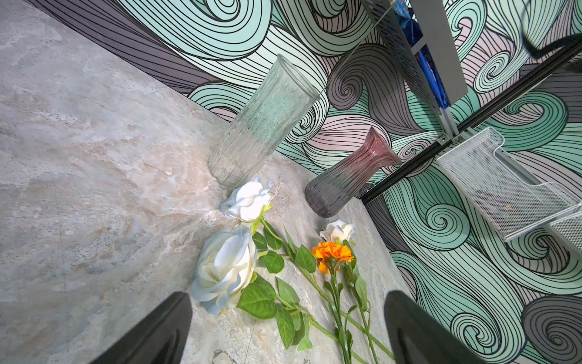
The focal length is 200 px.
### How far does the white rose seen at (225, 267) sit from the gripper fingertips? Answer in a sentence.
The straight-line distance between the gripper tips and the white rose seen at (225, 267) is 12.9 cm.

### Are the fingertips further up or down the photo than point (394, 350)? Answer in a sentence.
In the photo, the fingertips appear further up.

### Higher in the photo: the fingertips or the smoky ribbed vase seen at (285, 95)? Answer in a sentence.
The smoky ribbed vase seen at (285, 95) is higher in the photo.

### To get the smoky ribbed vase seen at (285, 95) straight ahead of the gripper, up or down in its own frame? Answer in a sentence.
For pointing at the smoky ribbed vase seen at (285, 95), the required vertical shift in the end effector's frame is up.

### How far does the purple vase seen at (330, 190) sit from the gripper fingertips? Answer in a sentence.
The straight-line distance between the gripper tips and the purple vase seen at (330, 190) is 41.4 cm.

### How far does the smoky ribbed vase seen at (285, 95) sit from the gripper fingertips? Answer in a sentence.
The straight-line distance between the gripper tips and the smoky ribbed vase seen at (285, 95) is 23.8 cm.

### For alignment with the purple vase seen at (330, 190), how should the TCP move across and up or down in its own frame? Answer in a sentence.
The alignment correction needed for the purple vase seen at (330, 190) in gripper coordinates is 10.5 cm right and 14.5 cm down.

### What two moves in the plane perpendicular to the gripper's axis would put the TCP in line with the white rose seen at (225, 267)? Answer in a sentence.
To line the gripper up with the white rose seen at (225, 267) in its own frame, it should move 6.2 cm left and 7.3 cm down.

